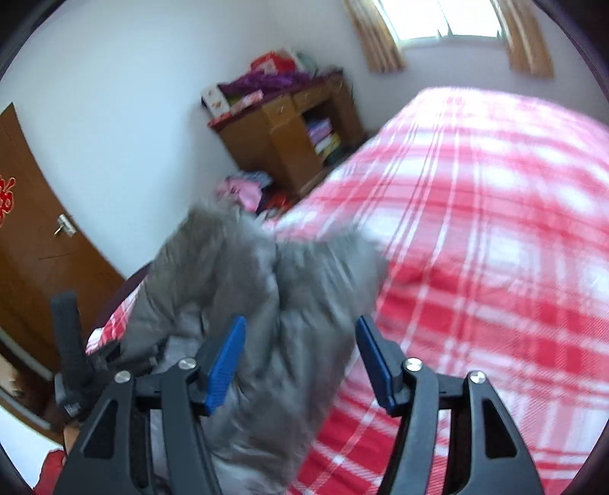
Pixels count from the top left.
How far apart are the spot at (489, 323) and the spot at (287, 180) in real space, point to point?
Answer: around 157.2 cm
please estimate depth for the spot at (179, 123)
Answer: around 134.2 cm
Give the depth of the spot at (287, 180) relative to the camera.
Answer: around 157.7 cm
